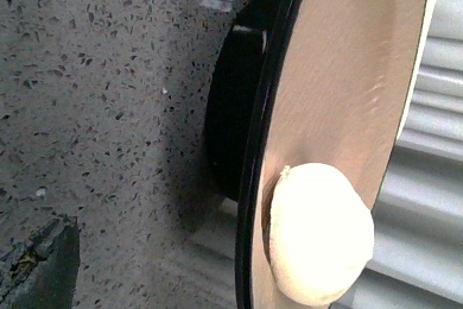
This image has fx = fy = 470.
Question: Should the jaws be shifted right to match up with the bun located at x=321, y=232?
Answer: yep

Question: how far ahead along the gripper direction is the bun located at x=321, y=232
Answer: approx. 2.2 inches

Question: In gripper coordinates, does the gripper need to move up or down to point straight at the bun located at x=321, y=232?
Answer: down

